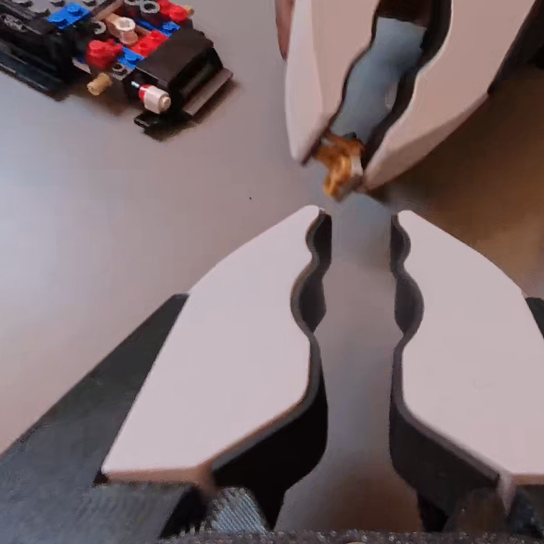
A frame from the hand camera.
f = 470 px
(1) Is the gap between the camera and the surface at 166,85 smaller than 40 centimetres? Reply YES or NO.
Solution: YES
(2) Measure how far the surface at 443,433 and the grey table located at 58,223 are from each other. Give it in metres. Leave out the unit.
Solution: 0.165
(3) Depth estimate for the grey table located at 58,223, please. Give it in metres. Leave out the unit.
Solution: 0.190
